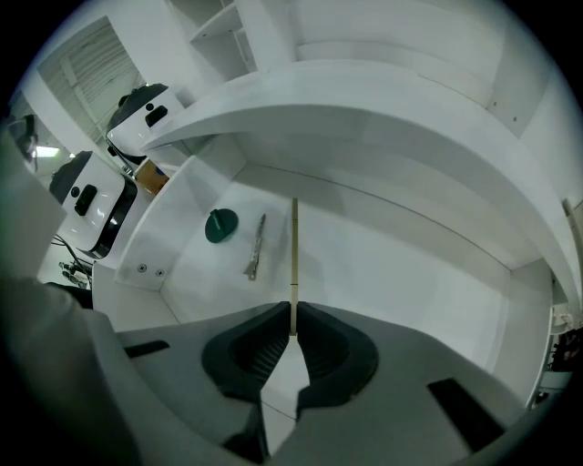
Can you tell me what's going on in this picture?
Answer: A gripper with black fingers is over a white bin holding a round green object and a slim metallic item, with white and black machines off to the left.
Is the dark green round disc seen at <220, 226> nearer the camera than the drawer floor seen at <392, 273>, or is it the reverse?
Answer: The drawer floor
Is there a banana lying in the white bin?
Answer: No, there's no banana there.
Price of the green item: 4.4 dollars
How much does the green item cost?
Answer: The green item costs 4.4 dollars.
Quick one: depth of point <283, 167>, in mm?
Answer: About 210 millimeters
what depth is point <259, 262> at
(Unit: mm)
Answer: About 161 millimeters
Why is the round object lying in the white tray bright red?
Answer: It's actually dark green.
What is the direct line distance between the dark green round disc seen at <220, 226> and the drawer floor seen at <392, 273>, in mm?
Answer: About 220 millimeters
